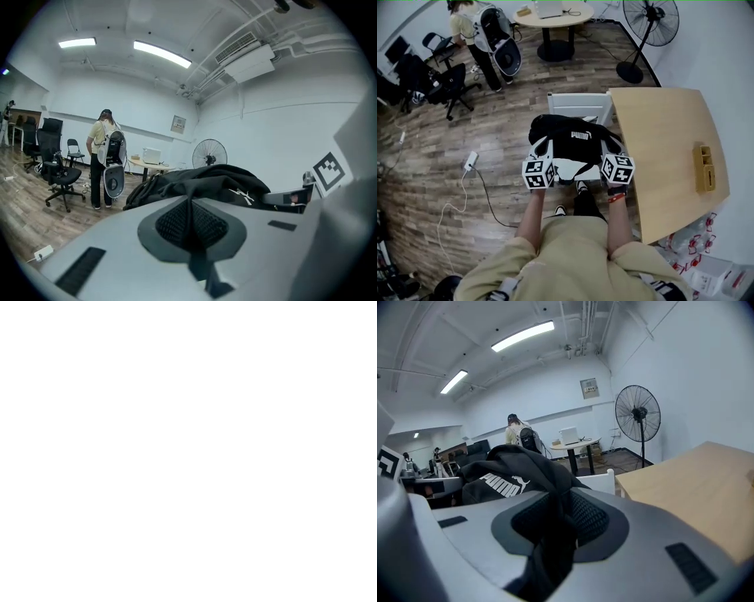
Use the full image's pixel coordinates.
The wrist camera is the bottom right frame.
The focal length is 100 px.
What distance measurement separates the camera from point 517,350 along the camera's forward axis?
1.77 metres

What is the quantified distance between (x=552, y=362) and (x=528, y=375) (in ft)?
2.80

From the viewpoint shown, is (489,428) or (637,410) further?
(489,428)

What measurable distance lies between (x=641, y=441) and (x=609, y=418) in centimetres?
171.3

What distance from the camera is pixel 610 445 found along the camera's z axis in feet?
10.11

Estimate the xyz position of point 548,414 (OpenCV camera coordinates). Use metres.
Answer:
(-0.537, -1.146, 2.961)

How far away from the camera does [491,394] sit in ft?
9.41

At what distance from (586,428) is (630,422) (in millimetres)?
1777

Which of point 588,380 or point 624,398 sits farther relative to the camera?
point 588,380

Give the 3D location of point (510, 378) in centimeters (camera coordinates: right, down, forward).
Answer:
(-187.3, -246.6, 264.5)

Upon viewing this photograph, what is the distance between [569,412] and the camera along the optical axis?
2922 millimetres

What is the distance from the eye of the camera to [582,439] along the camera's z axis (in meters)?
1.77

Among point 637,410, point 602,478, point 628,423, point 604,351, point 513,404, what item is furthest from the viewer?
point 513,404

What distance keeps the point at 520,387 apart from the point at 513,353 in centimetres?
110.7

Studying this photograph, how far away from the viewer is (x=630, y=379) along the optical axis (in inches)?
62.67

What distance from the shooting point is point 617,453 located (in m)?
2.94

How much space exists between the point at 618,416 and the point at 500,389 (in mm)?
3816

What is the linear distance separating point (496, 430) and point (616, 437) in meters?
4.29

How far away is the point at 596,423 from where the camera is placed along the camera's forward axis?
9.566 feet

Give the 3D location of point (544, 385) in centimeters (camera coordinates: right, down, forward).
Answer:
(-62.7, -200.5, 266.6)

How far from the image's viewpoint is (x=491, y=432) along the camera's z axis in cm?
342.5

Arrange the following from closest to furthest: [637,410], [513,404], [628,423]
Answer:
1. [637,410]
2. [628,423]
3. [513,404]

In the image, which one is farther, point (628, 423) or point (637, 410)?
point (628, 423)
